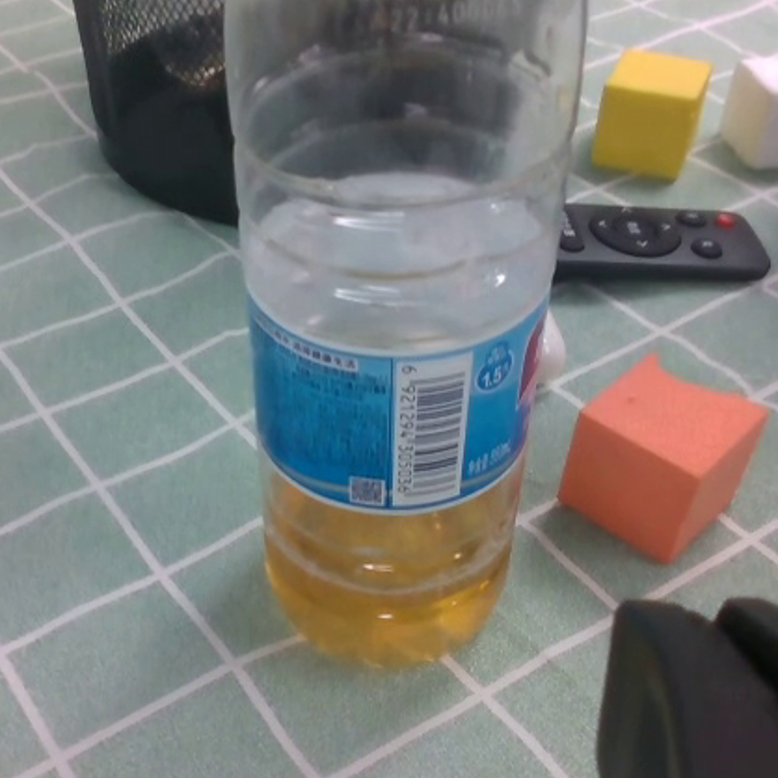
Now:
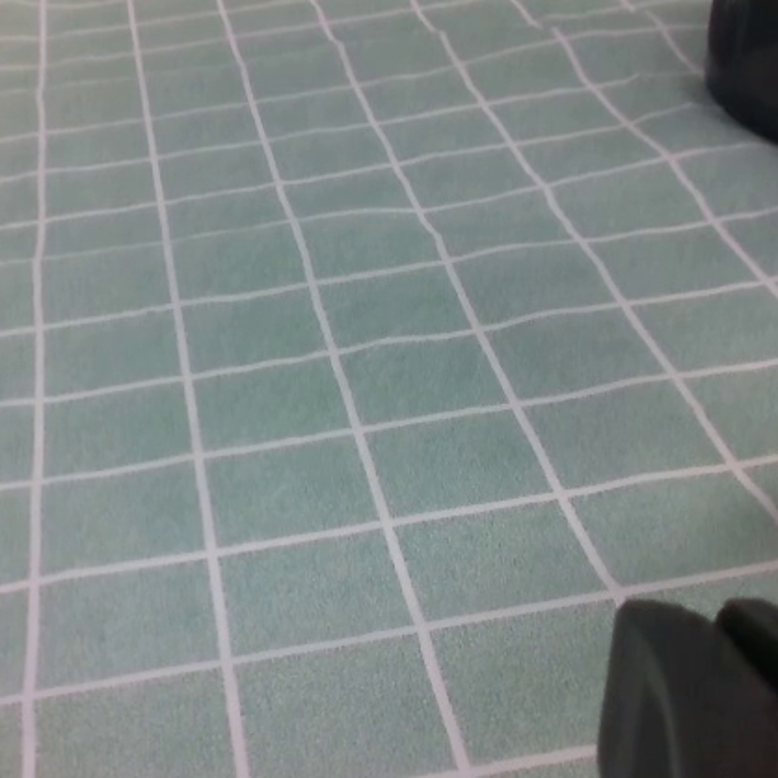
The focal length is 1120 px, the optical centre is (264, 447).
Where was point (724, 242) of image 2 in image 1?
[133, 325]
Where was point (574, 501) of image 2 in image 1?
[12, 657]
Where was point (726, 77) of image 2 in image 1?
[111, 141]
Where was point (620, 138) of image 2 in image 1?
[25, 220]
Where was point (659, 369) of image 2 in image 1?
[84, 481]
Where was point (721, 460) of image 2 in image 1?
[149, 571]
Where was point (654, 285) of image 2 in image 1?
[71, 386]
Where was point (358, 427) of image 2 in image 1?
out of view
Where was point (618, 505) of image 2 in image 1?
[56, 650]
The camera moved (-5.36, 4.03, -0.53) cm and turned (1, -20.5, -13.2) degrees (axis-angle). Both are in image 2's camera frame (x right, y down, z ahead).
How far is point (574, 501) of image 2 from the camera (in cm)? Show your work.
Same point in image 1: (12, 657)
Lens distortion: small
With the camera's turn undone = (12, 657) rotated by (-1, 20.5, 13.2) degrees = (371, 656)
Shift in x = 371 - 574 = -203 px
Pixels from centre = 371 - 264 = 107 px
Depth = (focal length * move right - pixels from centre * move ahead) / shift = (1120 * (-5.36) - 107 * (-0.53)) / (-203) = (-6003.2 - (-56.71)) / (-203) = -5946.49 / (-203) = 29.3 cm
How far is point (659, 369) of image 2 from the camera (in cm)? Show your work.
Same point in image 1: (84, 481)
Lens distortion: small
With the camera's turn undone = (84, 481) rotated by (-1, 20.5, 13.2) degrees = (480, 505)
Shift in x = 480 - 659 = -179 px
Pixels from centre = 480 - 264 = 216 px
Depth = (focal length * move right - pixels from centre * move ahead) / shift = (1120 * (-5.36) - 216 * (-0.53)) / (-179) = (-6003.2 - (-114.48)) / (-179) = -5888.72 / (-179) = 32.9 cm
